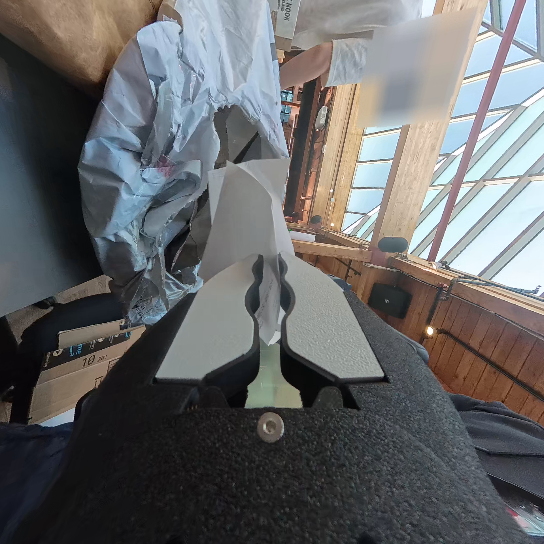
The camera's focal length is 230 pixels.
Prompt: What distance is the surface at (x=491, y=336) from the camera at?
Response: Depth: 234.4 cm.

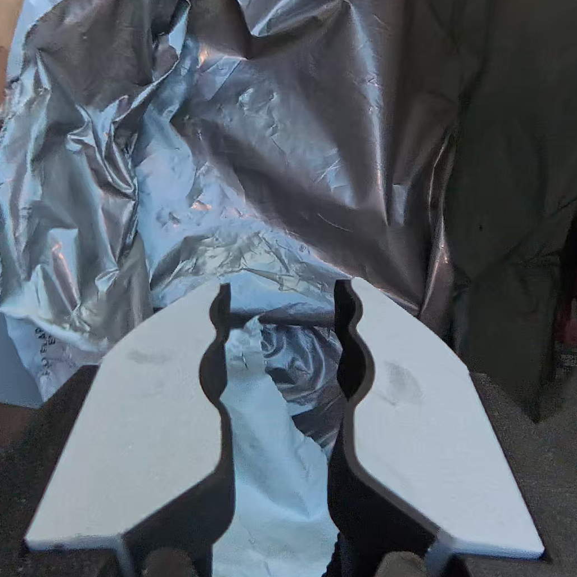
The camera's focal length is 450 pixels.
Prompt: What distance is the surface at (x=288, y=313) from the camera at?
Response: Depth: 31.0 cm.

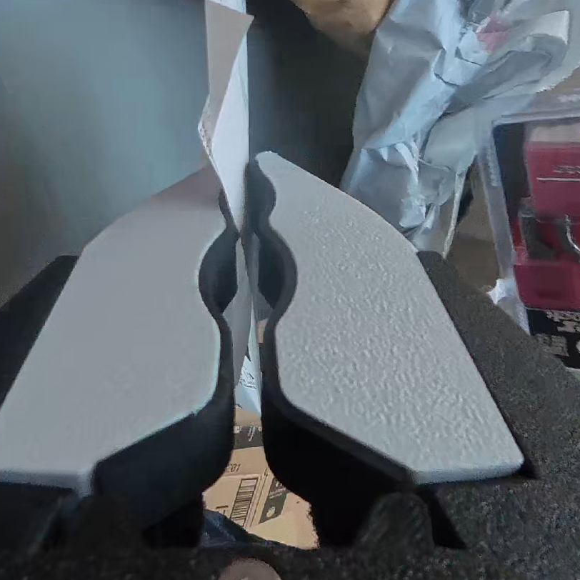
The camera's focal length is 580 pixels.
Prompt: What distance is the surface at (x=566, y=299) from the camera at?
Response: Depth: 22.9 cm.

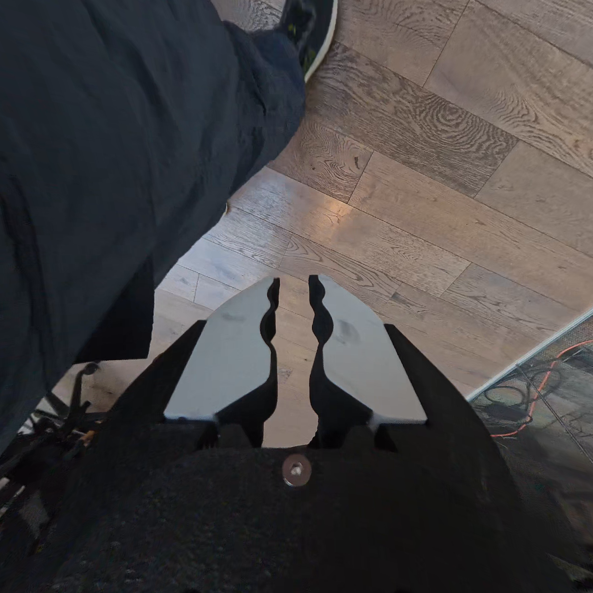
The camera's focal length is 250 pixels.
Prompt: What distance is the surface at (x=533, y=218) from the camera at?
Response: Depth: 76.7 cm.

